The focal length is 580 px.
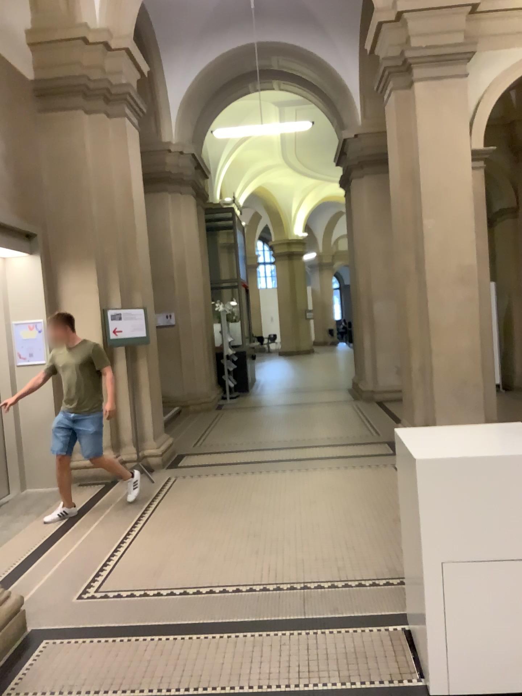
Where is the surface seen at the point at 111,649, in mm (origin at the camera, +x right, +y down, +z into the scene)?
(-745, 1503, 2883)

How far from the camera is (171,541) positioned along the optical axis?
13.9 ft

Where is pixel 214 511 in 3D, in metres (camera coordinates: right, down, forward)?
(-0.39, 1.36, 4.80)

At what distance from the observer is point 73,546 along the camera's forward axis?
424cm

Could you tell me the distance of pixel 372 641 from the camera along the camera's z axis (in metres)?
2.77

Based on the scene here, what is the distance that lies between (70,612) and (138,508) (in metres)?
1.70

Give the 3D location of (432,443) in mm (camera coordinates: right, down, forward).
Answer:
(715, 408, 2449)

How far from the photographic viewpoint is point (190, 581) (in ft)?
11.7

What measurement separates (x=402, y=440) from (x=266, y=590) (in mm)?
1412

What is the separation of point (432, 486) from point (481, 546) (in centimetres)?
31

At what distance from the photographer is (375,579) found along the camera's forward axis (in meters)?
3.39

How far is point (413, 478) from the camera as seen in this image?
2.35 metres

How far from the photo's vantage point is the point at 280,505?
481 cm

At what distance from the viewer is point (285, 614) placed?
3086mm

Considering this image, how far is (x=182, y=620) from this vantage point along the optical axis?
3.11 meters
